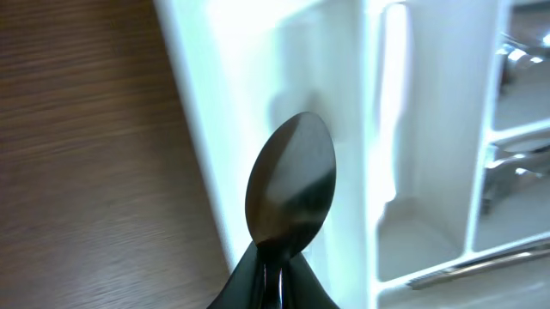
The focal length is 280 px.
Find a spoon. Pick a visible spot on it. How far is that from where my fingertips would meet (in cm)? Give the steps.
Where the fingertips would meet: pixel (273, 253), depth ≈ 9.5 cm
Spoon: pixel (293, 175), depth ≈ 7.9 cm
Ahead = object depth - fingertip depth = 7.9 - 9.5 = -1.6 cm
Right of the fingertips ≈ 0.6 cm
Down from the fingertips ≈ -2.8 cm
Straight-line distance = sqrt(ahead^2 + right^2 + down^2) = sqrt((-1.6)^2 + 0.6^2 + (-2.8)^2) = 3.3 cm
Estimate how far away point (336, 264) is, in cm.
23.4
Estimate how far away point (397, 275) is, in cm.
21.2
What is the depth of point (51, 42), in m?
0.151
